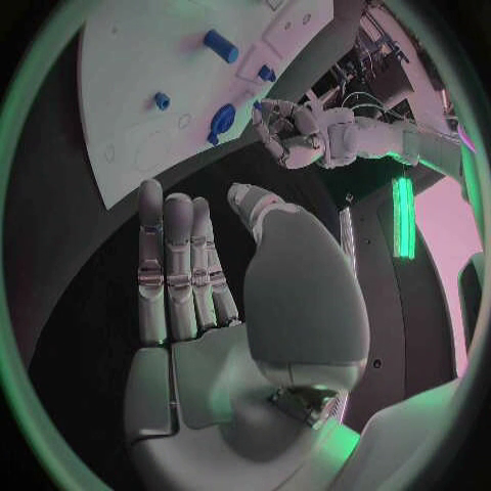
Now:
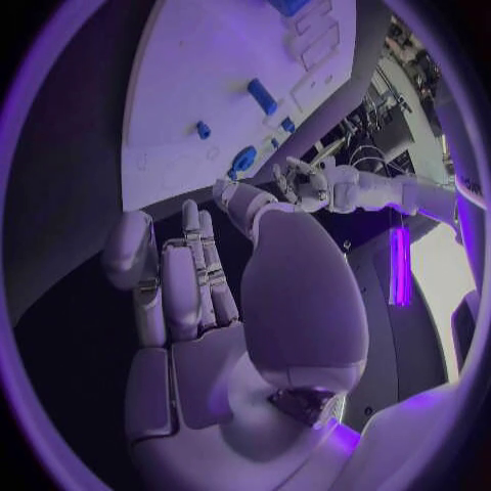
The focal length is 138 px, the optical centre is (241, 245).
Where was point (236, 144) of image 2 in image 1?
[209, 106]
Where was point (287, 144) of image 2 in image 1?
[272, 95]
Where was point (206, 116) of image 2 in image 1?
[161, 84]
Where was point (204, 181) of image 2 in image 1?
[182, 153]
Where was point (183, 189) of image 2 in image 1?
[161, 168]
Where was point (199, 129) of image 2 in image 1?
[158, 100]
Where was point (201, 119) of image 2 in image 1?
[158, 89]
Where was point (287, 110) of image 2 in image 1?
[262, 57]
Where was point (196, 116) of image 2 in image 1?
[151, 88]
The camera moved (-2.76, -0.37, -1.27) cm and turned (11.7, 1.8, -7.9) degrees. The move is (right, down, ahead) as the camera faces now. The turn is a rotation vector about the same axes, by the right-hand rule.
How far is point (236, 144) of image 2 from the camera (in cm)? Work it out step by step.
Match in image 1: (209, 106)
Lens distortion: too large to triangulate
Depth ≈ 23.1 cm
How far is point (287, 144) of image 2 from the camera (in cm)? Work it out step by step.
Match in image 1: (272, 95)
Lens distortion: too large to triangulate
Depth ≈ 39.8 cm
